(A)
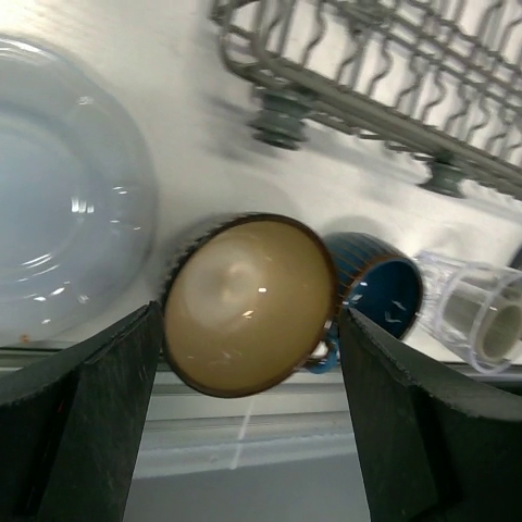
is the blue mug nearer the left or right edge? right
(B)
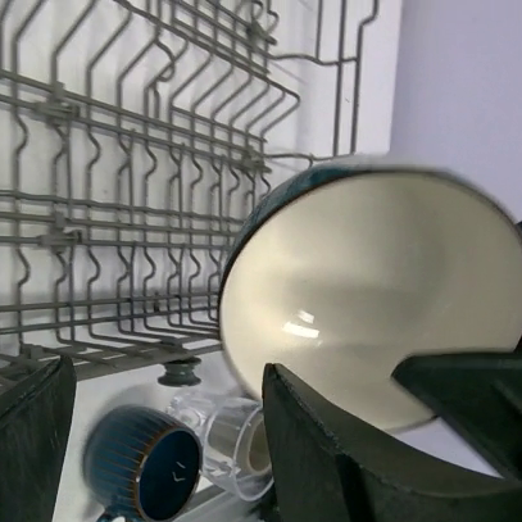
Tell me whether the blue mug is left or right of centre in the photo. left
